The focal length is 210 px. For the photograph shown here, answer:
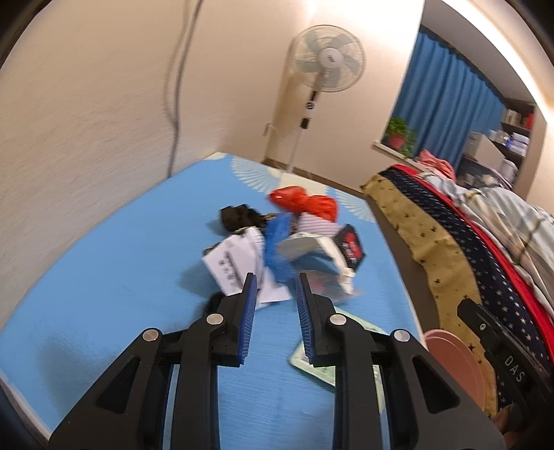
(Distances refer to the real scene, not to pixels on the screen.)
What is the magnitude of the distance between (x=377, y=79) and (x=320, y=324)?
1.68 meters

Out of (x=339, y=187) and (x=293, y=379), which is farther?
(x=339, y=187)

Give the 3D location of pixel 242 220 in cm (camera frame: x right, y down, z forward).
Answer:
(-4.8, -0.7, 28.6)

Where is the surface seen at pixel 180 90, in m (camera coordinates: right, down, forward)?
(-0.164, -0.230, 0.283)

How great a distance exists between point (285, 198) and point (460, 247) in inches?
19.06

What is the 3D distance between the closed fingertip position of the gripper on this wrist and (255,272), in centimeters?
9.2

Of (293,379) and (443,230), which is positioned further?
(443,230)

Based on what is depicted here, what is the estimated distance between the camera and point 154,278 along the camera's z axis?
20.1 centimetres

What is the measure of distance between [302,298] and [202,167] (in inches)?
17.21

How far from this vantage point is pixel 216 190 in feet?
1.30

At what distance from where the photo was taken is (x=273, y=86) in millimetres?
924

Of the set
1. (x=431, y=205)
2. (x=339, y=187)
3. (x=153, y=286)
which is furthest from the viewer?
(x=339, y=187)

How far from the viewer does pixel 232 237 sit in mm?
211

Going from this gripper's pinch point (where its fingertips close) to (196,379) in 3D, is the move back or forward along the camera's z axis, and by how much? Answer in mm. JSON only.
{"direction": "back", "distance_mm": 86}

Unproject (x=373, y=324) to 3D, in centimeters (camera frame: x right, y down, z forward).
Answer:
(11.6, 11.9, 22.0)

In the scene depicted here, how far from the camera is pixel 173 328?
0.540 feet

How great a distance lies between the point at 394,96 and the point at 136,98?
163.6 cm

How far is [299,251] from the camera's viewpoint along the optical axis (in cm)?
23.3

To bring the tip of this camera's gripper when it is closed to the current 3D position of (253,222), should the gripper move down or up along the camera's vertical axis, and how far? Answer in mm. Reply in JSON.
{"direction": "up", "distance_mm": 39}

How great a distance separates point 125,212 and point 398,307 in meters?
0.42

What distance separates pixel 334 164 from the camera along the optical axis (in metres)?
1.54

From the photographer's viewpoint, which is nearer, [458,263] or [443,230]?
[458,263]

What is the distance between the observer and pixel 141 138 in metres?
0.25

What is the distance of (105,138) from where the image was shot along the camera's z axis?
0.18m

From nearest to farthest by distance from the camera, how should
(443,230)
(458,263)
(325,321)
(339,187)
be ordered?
(325,321)
(458,263)
(443,230)
(339,187)

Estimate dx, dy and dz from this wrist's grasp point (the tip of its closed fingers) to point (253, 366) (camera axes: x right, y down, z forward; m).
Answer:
(-0.021, 0.090, 0.029)

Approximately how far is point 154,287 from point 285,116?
1.49 m
